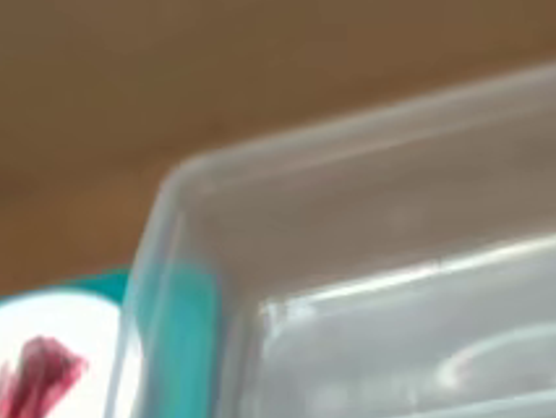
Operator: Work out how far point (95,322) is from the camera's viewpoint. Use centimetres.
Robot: 49.8 cm
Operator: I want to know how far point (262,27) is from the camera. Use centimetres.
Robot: 60.9 cm
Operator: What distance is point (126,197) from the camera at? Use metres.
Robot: 0.642 m
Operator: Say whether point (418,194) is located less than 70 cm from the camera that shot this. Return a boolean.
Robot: true
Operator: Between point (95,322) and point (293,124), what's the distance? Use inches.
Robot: 9.3 in
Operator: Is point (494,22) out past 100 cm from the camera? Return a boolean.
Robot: false
